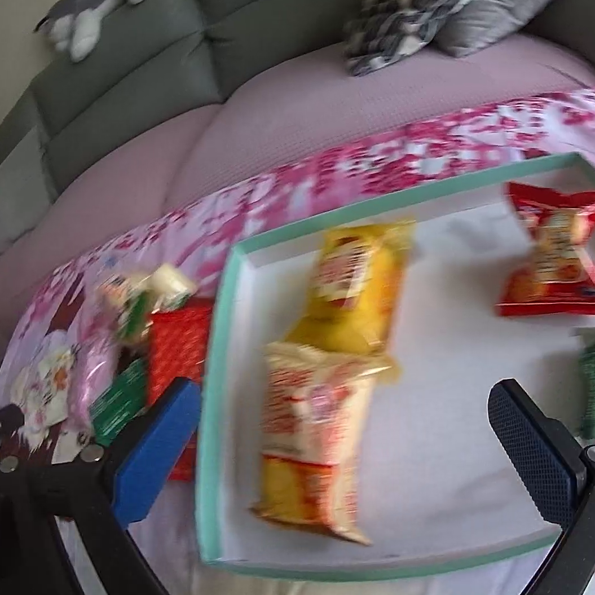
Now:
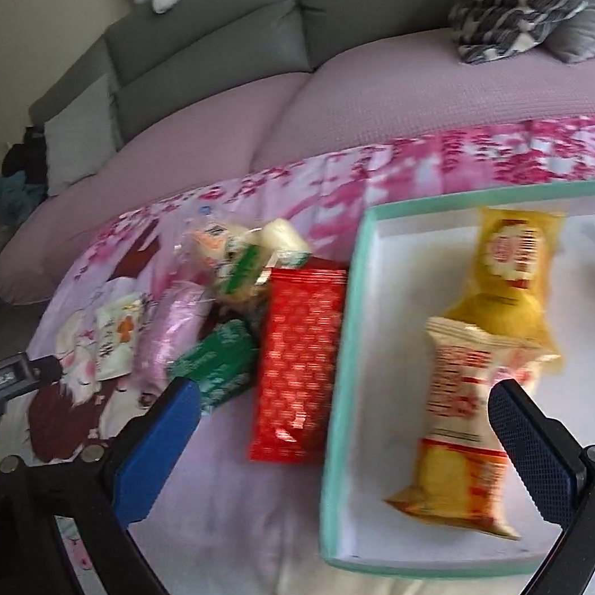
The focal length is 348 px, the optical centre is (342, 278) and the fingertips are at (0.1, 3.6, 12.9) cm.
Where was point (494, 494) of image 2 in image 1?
[325, 503]
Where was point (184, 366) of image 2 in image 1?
[102, 404]
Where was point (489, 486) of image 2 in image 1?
[317, 495]
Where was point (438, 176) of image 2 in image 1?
[310, 198]
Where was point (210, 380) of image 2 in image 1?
[119, 415]
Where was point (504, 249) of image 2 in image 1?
[333, 269]
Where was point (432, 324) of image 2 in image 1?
[269, 349]
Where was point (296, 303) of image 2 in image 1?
[172, 341]
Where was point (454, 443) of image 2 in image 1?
[285, 457]
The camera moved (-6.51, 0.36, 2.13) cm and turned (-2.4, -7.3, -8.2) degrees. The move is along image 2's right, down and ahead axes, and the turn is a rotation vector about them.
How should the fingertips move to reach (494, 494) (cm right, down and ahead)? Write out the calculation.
Match in image 1: (325, 503)
Lens distortion: too large to triangulate
Depth ≈ 10.9 cm
Right of the camera ≈ 6.1 cm
Down from the camera ≈ 8.6 cm
From the fingertips = (right, down, depth) − fingertips = (6.1, 8.6, 10.9) − (0.1, 3.6, 12.9) = (6.0, 5.0, -2.0) cm
Between the fingers? no
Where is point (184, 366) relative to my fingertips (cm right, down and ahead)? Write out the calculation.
Match in image 1: (102, 404)
Lens distortion: too large to triangulate
Depth ≈ 22.1 cm
Right of the camera ≈ -11.1 cm
Down from the camera ≈ 6.2 cm
From the fingertips = (right, down, depth) − fingertips = (-11.1, 6.2, 22.1) − (0.1, 3.6, 12.9) = (-11.2, 2.6, 9.2) cm
Between the fingers? no
